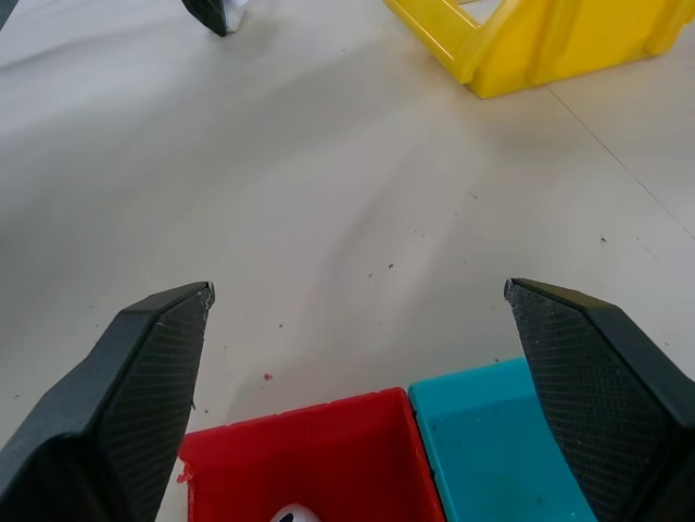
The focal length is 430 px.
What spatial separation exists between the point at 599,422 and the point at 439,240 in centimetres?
14.3

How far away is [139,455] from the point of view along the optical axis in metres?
0.065

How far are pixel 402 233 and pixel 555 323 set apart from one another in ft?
0.435

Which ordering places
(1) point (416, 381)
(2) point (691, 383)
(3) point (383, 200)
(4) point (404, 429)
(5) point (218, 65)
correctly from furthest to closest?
1. (5) point (218, 65)
2. (3) point (383, 200)
3. (1) point (416, 381)
4. (4) point (404, 429)
5. (2) point (691, 383)

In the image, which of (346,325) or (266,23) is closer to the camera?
(346,325)

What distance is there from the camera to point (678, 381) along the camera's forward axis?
0.061 m

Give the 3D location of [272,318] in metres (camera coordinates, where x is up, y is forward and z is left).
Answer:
(-0.024, 0.186, 0.030)

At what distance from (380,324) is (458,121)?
0.154 metres

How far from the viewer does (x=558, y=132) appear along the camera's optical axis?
0.255 metres

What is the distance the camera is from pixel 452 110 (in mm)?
273

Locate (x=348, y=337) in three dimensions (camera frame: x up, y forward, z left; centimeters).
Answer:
(-3.1, 17.8, -0.3)

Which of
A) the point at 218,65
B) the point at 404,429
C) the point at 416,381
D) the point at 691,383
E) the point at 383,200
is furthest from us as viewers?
the point at 218,65

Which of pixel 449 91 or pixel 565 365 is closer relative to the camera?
pixel 565 365

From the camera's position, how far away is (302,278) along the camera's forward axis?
19.8 cm

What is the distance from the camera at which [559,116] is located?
10.36 inches

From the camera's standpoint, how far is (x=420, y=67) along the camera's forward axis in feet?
1.008

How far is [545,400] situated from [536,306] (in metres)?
0.019

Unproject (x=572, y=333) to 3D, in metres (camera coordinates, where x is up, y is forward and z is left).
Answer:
(-0.013, 0.076, -0.042)

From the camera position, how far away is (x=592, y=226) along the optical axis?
206 mm

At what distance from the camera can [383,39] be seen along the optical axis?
338 mm

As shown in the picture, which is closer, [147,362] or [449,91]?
[147,362]

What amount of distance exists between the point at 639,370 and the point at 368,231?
0.158 metres

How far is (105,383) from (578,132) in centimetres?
27.9
